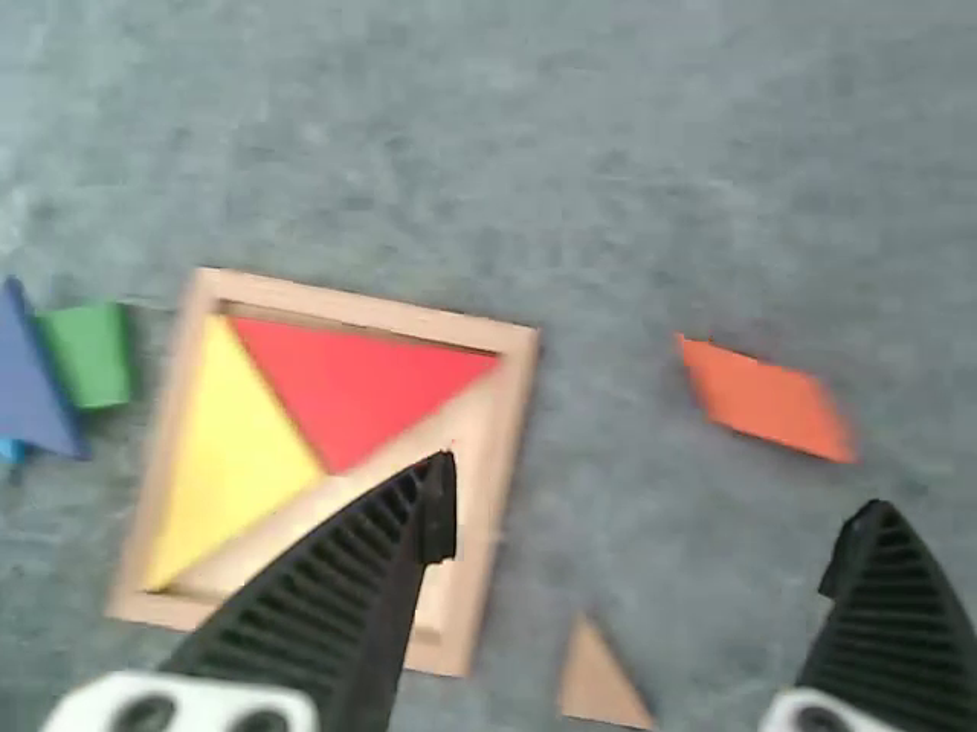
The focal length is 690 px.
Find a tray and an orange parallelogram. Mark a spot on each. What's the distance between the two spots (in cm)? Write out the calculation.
Tray: pixel (512, 443), depth ~ 24.8 cm
Orange parallelogram: pixel (764, 400), depth ~ 24.7 cm
Difference across the image ~ 9.1 cm
Depth difference = 24.8 - 24.7 = 0.1 cm
Total distance = sqrt(difference across the image**2 + depth difference**2) = sqrt(9.1**2 + 0.1**2) = 9.1 cm
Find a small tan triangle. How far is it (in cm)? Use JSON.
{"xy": [596, 677], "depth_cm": 24.3}
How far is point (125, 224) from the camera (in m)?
0.26
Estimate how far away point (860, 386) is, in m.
0.25
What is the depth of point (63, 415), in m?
0.24
